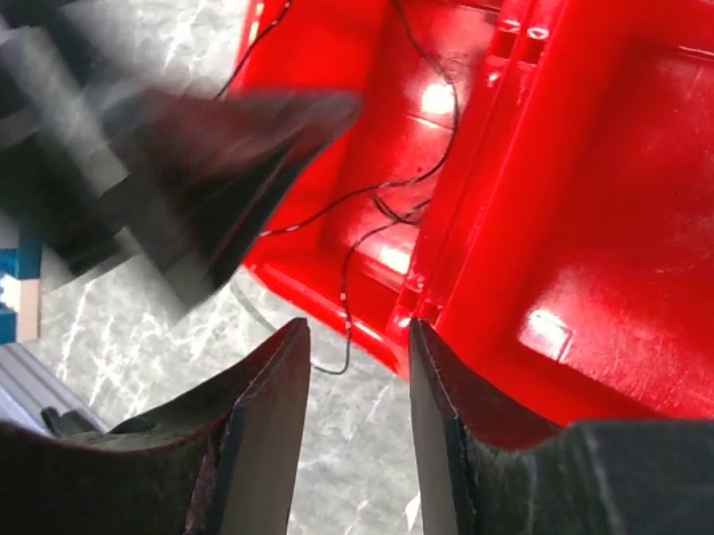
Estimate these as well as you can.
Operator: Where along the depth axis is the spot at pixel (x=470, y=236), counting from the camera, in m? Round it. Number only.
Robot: 0.17
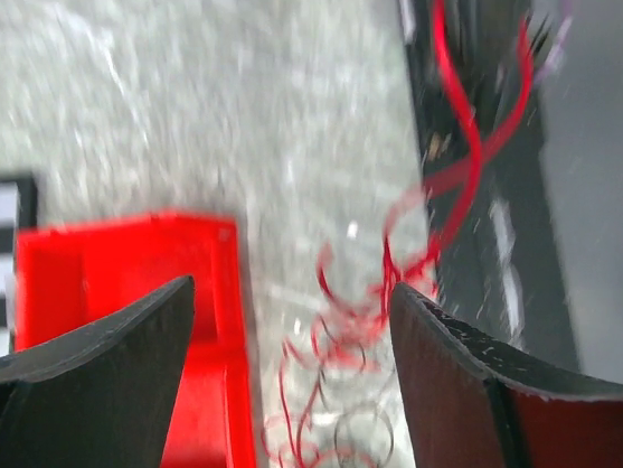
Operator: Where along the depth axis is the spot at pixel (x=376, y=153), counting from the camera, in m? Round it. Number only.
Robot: 0.44
